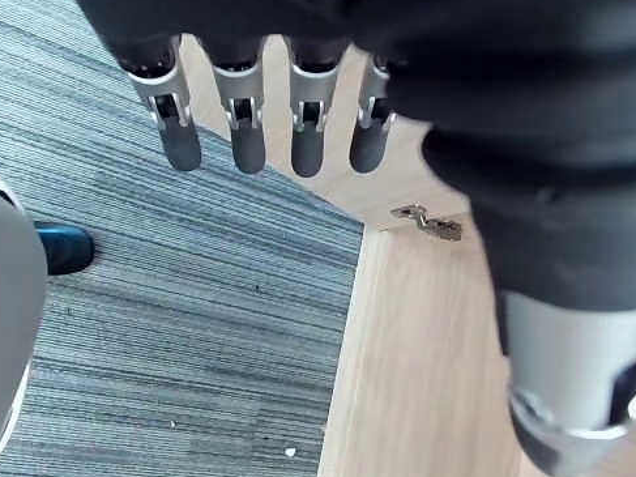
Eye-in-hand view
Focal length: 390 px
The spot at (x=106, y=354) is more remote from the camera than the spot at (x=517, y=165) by 48.0cm.
